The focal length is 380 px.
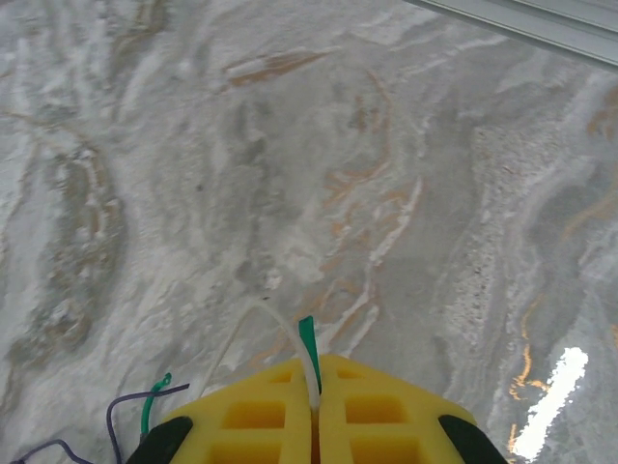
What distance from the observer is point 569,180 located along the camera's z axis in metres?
0.147

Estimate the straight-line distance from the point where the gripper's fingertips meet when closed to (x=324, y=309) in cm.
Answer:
6.7

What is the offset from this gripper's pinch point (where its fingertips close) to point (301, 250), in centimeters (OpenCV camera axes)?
(-0.5, -2.7, 7.2)

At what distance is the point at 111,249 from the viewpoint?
0.610ft

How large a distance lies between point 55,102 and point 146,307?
12.8 centimetres

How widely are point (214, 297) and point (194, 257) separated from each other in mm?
21

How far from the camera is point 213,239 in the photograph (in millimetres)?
175

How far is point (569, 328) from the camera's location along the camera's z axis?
14.0 centimetres

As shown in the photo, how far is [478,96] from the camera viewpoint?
0.159 meters

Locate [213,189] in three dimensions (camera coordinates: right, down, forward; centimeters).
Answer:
(-4.6, -2.0, 17.8)

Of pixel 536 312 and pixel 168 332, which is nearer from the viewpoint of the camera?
pixel 536 312

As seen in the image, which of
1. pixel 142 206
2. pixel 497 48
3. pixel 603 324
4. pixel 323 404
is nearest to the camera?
pixel 323 404

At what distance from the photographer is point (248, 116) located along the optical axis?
18.0cm

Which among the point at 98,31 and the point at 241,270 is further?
the point at 98,31

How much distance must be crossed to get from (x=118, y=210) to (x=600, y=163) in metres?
0.214

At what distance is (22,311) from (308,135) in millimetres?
171

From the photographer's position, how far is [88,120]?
0.200 meters

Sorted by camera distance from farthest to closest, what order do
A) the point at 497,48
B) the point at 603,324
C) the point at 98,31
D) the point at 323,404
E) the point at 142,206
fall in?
the point at 98,31 → the point at 142,206 → the point at 497,48 → the point at 603,324 → the point at 323,404

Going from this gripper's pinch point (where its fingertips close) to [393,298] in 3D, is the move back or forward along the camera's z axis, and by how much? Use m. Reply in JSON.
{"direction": "forward", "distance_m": 0.061}

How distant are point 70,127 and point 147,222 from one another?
0.074 meters

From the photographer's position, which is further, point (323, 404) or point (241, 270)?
point (241, 270)

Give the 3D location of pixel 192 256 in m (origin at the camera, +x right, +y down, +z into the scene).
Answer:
(-0.055, 0.011, 0.176)

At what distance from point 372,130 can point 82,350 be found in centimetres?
17.2

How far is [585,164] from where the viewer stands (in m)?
0.146

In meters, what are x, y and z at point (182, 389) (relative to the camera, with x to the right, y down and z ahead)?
(-0.058, 0.070, 0.168)

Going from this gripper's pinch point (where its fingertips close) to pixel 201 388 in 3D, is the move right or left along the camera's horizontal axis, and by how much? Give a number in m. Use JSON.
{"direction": "left", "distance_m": 0.049}

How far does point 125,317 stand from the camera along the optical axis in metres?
0.179
